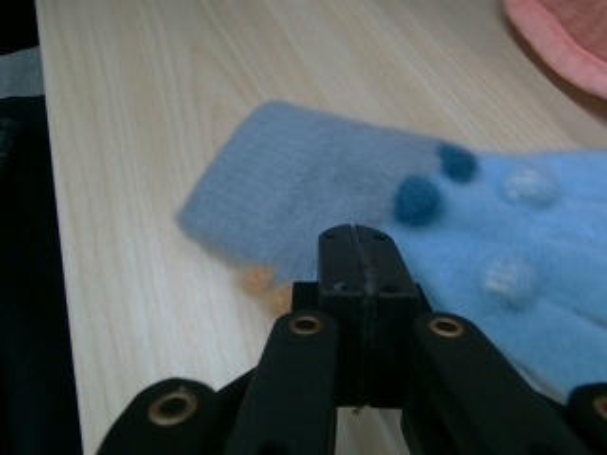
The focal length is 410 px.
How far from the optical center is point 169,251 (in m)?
0.136

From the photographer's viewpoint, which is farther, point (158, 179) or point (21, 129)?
point (21, 129)

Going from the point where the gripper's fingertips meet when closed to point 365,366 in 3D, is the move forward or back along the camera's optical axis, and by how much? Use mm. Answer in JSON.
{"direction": "back", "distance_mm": 38}

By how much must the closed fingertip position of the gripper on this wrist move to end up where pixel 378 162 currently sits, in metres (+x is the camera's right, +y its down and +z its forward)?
(0.014, -0.028, 0.023)

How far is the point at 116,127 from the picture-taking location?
0.556ft

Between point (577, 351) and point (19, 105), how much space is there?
1.099ft

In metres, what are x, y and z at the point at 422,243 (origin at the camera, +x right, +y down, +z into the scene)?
(0.029, 0.004, 0.100)

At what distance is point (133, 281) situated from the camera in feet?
0.437

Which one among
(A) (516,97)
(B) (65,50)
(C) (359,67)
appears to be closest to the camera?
(A) (516,97)

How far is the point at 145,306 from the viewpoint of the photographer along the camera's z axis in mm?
128

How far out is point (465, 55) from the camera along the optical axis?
0.152m

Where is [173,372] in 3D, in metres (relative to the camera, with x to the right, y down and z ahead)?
(-0.037, 0.041, 0.117)

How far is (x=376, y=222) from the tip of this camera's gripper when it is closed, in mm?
12

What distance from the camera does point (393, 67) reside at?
0.156 m

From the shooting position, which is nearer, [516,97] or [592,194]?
[592,194]

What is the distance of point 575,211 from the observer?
11.7 centimetres

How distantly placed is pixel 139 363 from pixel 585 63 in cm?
16.1

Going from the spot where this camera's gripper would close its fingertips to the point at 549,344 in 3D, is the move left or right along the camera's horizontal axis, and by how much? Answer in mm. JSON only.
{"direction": "right", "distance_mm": 42}

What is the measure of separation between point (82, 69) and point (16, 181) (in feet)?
0.326

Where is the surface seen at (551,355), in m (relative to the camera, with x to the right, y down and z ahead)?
(0.051, 0.027, 0.084)

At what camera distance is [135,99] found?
0.175 meters

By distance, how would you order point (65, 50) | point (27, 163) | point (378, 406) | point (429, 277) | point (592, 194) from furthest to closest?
point (27, 163) → point (65, 50) → point (592, 194) → point (429, 277) → point (378, 406)

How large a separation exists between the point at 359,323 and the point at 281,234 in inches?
2.45

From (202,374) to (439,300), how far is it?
0.067 m

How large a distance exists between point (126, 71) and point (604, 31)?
0.598 ft

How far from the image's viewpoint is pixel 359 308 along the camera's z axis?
73 millimetres

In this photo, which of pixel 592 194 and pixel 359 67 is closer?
pixel 592 194
